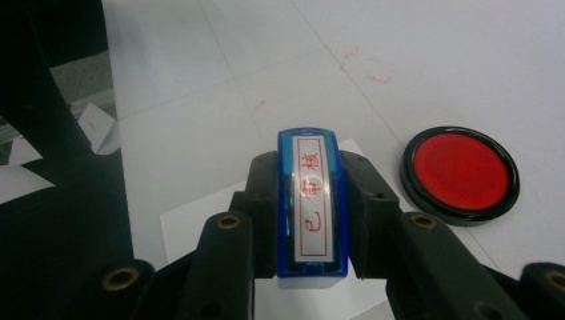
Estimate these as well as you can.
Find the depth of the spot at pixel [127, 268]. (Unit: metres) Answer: 0.060m
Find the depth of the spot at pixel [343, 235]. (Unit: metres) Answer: 0.080m
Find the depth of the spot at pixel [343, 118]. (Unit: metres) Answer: 0.229m
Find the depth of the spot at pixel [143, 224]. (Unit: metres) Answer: 0.198m
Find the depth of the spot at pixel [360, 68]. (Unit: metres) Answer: 0.255m
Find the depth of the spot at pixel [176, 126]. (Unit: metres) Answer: 0.240m
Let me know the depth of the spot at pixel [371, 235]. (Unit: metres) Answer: 0.075m
